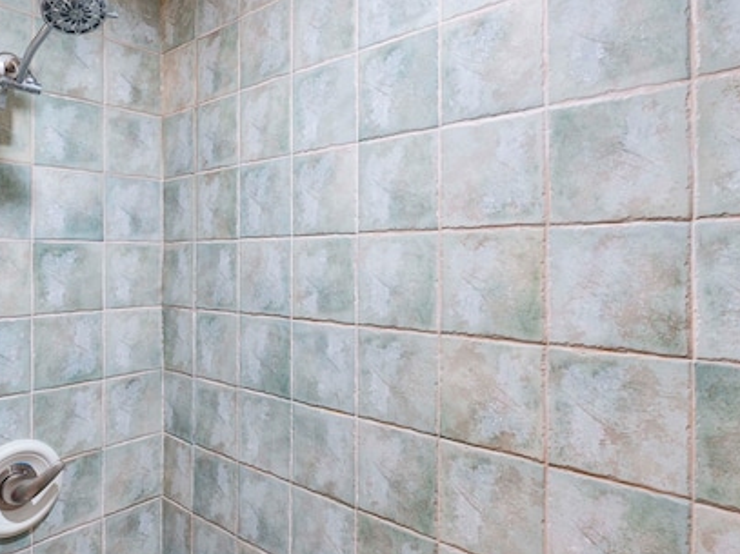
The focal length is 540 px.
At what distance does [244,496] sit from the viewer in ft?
4.02

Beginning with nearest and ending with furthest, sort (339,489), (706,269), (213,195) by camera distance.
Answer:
(706,269) → (339,489) → (213,195)

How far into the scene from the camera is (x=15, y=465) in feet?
3.61

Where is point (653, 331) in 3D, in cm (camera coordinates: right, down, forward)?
(35, 7, 75)

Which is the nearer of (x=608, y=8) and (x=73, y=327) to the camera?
(x=608, y=8)

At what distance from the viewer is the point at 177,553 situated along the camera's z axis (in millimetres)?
1389

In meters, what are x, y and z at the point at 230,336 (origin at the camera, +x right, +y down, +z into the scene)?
(-0.33, 0.14, 1.24)

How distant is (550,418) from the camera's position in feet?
2.71

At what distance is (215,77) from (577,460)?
1.08 meters

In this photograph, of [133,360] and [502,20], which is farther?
[133,360]

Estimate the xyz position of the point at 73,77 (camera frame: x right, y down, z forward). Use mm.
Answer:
(-710, -479, 1177)

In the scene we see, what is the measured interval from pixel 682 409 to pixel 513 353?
208mm

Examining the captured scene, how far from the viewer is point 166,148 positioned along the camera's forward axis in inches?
54.2

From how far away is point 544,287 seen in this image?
82 cm

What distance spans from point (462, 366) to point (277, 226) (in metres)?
0.48

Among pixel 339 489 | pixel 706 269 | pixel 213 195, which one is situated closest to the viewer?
pixel 706 269

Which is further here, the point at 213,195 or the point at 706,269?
the point at 213,195

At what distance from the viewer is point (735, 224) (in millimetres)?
698

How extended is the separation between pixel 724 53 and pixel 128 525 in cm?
152

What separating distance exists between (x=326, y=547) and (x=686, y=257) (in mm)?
812

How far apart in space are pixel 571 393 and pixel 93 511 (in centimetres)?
113

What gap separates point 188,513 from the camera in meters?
1.36

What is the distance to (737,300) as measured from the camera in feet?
2.30
